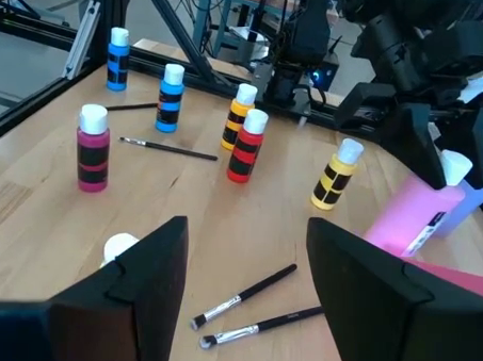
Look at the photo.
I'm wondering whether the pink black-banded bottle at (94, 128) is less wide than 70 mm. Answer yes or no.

Yes

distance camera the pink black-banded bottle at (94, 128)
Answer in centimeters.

Roughly 35.5 cm from the viewpoint.

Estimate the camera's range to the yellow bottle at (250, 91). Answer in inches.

Looks like 19.1 in.

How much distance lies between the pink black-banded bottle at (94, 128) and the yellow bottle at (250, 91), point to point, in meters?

approx 0.226 m

